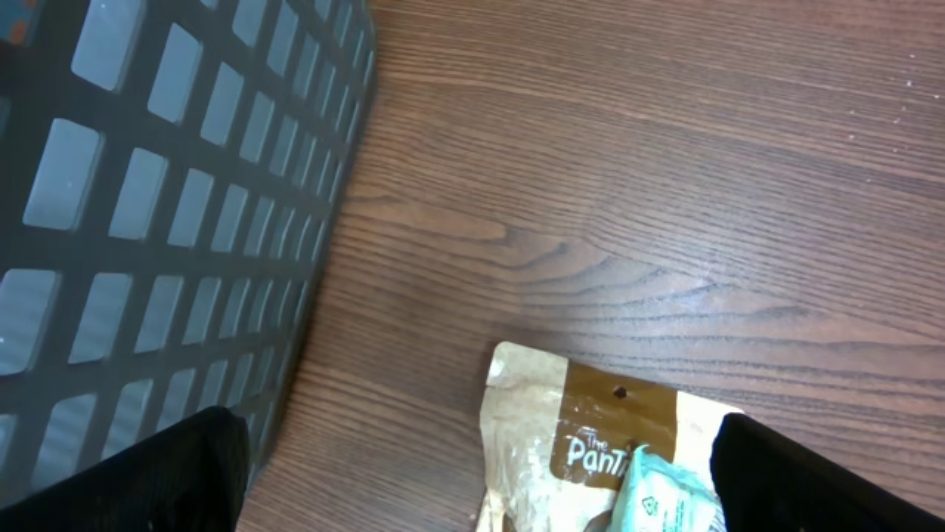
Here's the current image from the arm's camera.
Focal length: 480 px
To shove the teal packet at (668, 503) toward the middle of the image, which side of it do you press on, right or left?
right
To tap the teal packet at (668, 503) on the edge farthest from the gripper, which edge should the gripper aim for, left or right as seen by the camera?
right
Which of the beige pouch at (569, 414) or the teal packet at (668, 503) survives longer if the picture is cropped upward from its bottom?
the beige pouch
